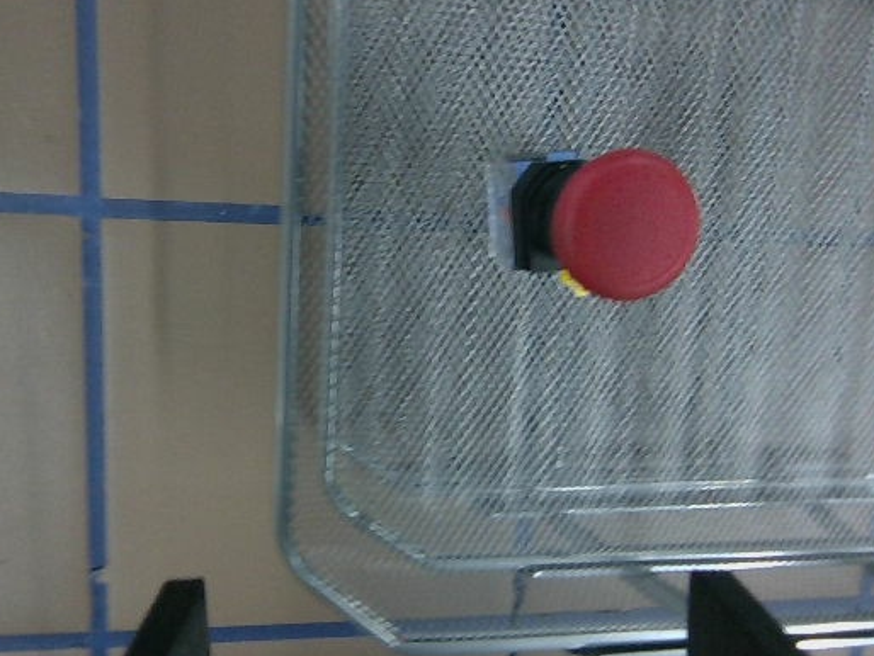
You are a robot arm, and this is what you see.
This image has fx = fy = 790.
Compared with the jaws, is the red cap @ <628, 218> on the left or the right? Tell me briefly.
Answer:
Right, I think.
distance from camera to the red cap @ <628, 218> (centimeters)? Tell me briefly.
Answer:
Roughly 20.2 cm.
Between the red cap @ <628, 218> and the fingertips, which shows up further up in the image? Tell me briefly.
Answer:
The red cap @ <628, 218> is further up in the image.
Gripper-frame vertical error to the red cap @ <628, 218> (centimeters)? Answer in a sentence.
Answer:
Offset is 7.5 cm up.
